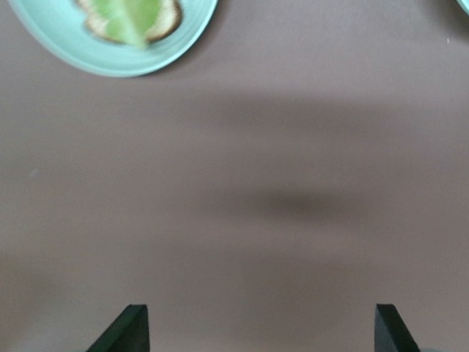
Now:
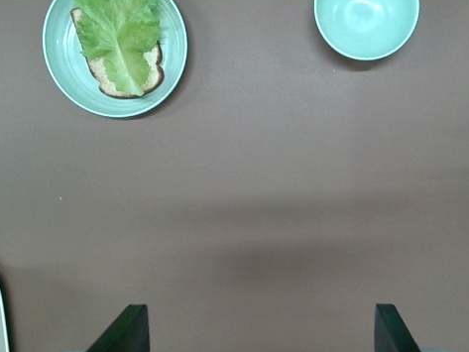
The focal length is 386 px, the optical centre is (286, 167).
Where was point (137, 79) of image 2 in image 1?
[139, 21]
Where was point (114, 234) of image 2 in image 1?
[103, 228]
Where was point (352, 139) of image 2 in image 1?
[452, 148]
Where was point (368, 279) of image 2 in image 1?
[431, 330]
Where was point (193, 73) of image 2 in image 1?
[228, 18]
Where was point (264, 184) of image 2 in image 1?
[312, 194]
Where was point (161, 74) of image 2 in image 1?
[178, 14]
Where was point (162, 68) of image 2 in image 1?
[180, 4]
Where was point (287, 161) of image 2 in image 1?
[350, 166]
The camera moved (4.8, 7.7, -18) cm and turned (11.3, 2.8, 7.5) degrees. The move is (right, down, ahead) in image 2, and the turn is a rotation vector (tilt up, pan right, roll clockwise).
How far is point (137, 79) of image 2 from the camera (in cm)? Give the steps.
Match in image 1: (139, 21)
Lens distortion: small
Without the rotation = (139, 21) rotated by (-11.3, -2.8, -7.5) degrees = (112, 121)
Parallax in y = 121 - 79 = 42 px
Pixels from centre = 121 - 167 = -46 px
Depth = (focal length × move down - pixels from centre × move ahead) / parallax = (386 × 7.7 - (-46) × (-18)) / 42 = (2972.2 - 828) / 42 = 2144.2 / 42 = 51.1 cm
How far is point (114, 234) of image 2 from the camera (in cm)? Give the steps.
Match in image 1: (103, 228)
Lens distortion: small
Without the rotation = (103, 228) rotated by (-11.3, -2.8, -7.5) degrees = (83, 340)
Parallax in y = 340 - 234 = 106 px
Pixels from centre = 340 - 167 = 173 px
Depth = (focal length × move down - pixels from centre × move ahead) / parallax = (386 × 7.7 - 173 × (-18)) / 106 = (2972.2 - (-3114)) / 106 = 6086.2 / 106 = 57.4 cm
